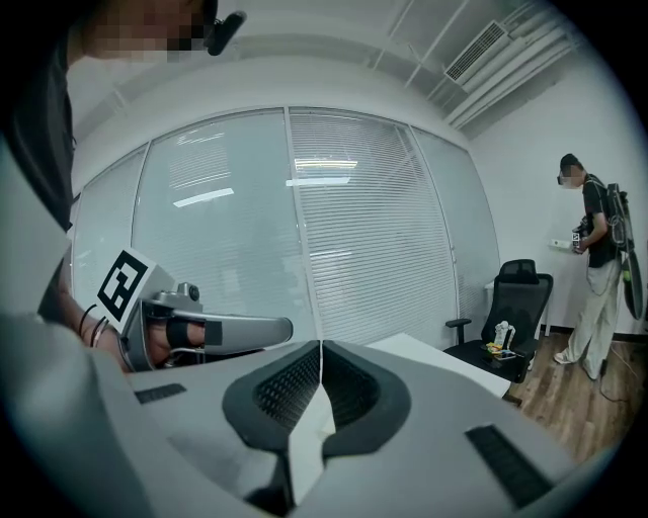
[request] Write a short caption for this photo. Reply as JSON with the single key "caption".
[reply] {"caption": "Fisheye view from a gripper in an office-like room, with one person close by on the left and another standing on the right"}
[request] I want to know how far the blinds at [354, 242] is from the camera.
[reply] 84.6 centimetres
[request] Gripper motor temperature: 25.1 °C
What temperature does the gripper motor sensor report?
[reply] The gripper motor sensor reports 25.1 °C.
[request] Could you work out the distance between the surface at [400, 214] and the surface at [311, 227]?
[reply] 60.0 centimetres
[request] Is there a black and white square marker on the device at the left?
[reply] Yes, there is a black and white square marker on the device at the left.
[request] How far away from the viewer does the surface at [274, 123] sit?
[reply] 78.0 centimetres
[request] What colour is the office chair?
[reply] The office chair is black.
